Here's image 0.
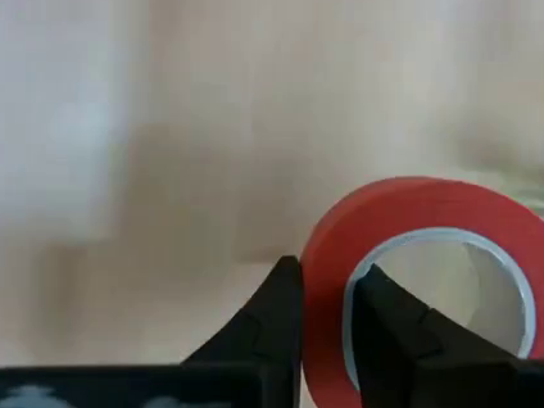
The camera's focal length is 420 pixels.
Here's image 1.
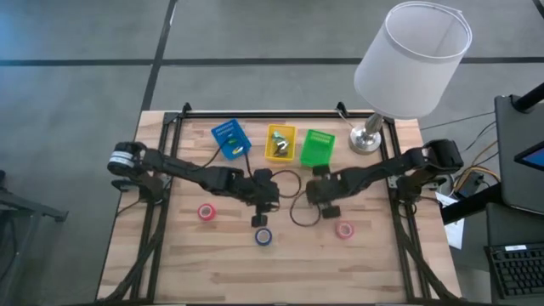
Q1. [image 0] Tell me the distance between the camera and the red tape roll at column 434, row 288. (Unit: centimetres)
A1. 14.9 cm

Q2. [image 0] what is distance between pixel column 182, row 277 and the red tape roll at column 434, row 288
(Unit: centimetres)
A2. 8.9 cm

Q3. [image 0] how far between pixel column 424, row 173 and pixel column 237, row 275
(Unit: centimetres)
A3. 7.4 cm

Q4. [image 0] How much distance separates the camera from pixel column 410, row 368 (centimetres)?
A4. 6.4 cm

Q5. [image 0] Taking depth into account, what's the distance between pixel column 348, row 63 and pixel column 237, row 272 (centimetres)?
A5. 7.7 cm

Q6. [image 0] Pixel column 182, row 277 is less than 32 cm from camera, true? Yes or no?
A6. Yes

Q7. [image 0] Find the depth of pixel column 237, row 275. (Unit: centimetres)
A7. 13.4 cm

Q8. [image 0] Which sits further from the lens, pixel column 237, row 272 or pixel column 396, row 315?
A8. Pixel column 237, row 272

